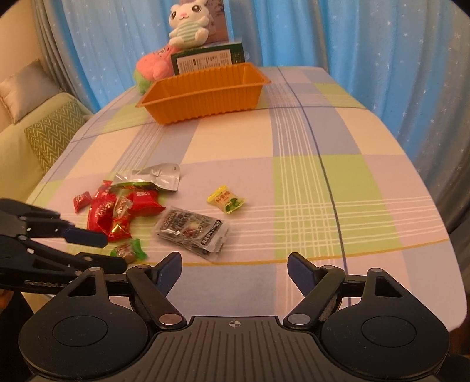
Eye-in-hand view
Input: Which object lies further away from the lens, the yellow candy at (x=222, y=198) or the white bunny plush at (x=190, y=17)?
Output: white bunny plush
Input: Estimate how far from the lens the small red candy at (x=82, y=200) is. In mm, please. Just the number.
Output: 303
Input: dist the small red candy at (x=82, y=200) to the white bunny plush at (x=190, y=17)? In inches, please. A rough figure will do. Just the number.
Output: 22
